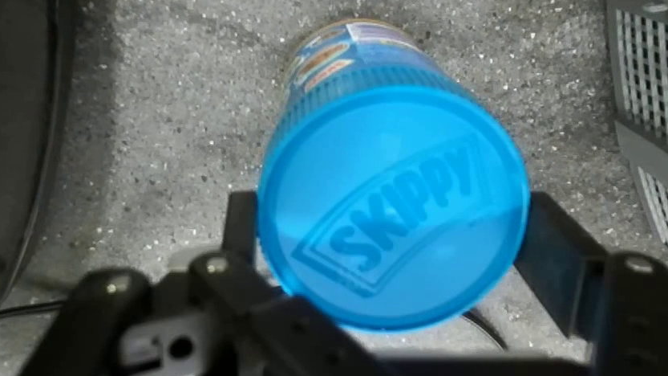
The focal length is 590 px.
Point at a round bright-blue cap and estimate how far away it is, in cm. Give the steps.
Position in the image: (394, 193)
Endpoints: (394, 86), (394, 331)
Size in pixels = 331 - 86 = 245 px
Actual size ≈ 7.1 cm
Distance from the camera = focal length * actual size / size in pixels = 590 * 7.1 / 245 = 17.1 cm
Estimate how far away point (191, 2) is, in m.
0.27
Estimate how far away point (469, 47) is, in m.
0.28
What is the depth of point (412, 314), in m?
0.17
